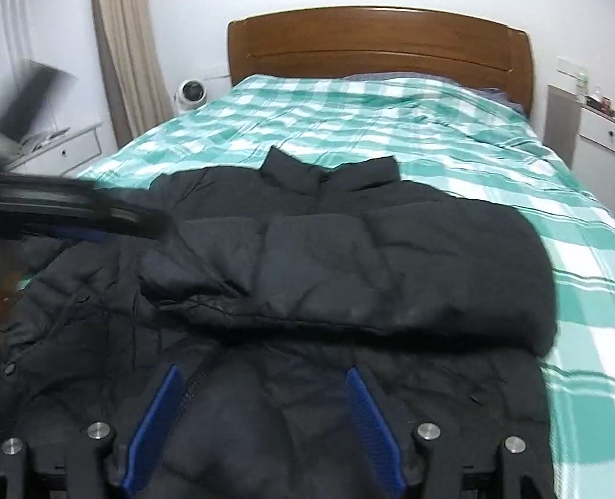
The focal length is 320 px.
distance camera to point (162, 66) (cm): 205.3
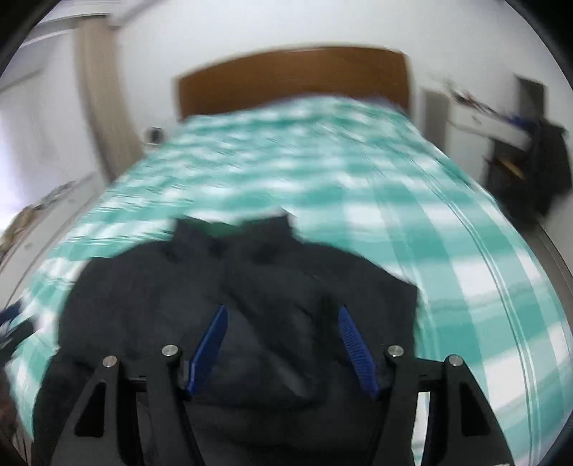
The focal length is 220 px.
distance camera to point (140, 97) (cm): 147.3
